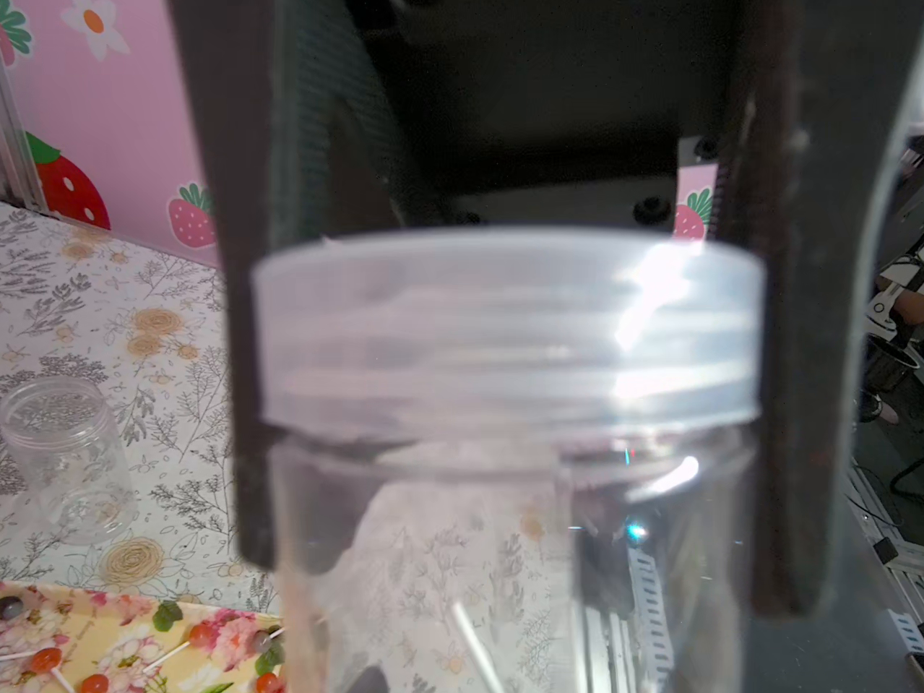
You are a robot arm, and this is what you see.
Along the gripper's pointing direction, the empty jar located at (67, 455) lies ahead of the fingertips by 22.1cm.
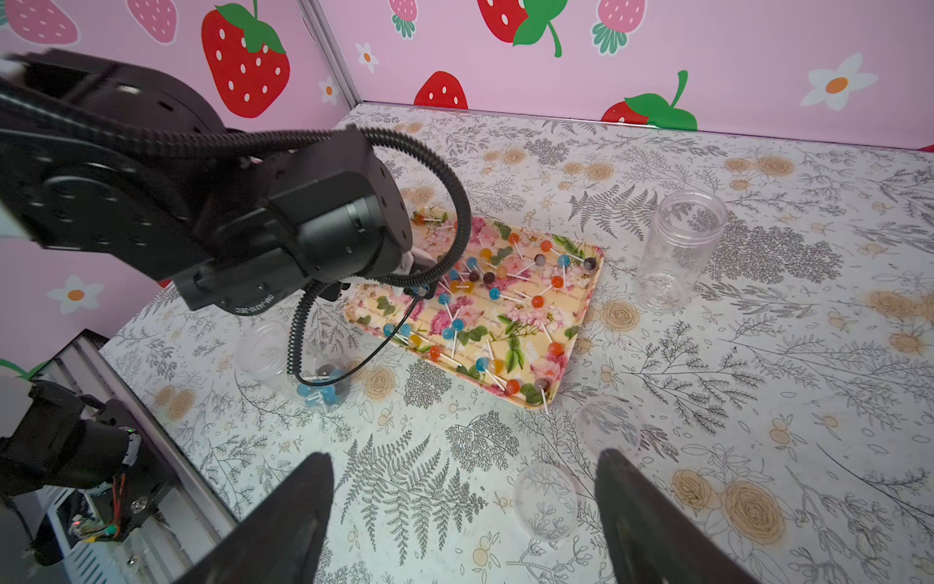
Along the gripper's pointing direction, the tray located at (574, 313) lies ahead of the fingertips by 26.8cm.
